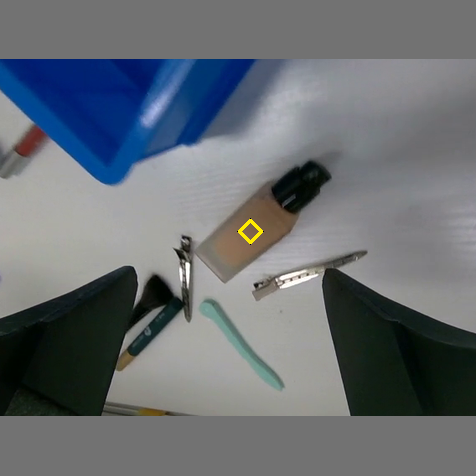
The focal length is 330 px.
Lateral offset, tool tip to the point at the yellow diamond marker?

right by 1.1 centimetres

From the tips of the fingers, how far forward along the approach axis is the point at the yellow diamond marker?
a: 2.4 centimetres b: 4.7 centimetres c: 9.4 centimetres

b: 4.7 centimetres

